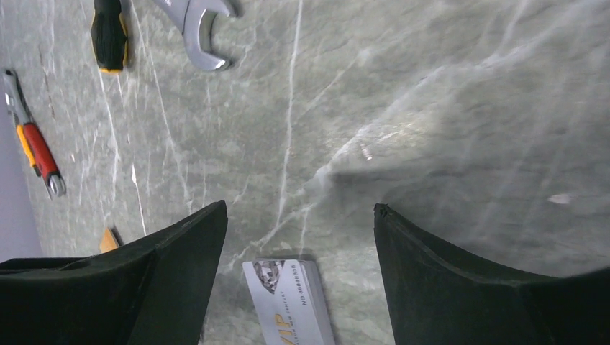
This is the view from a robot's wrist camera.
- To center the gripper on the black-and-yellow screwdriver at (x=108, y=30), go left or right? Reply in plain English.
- The black-and-yellow screwdriver at (x=108, y=30) lies to the gripper's left.
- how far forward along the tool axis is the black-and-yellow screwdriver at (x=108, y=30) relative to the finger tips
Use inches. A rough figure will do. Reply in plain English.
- The remaining forward travel before the fingers are even with the black-and-yellow screwdriver at (x=108, y=30) is 7 inches.
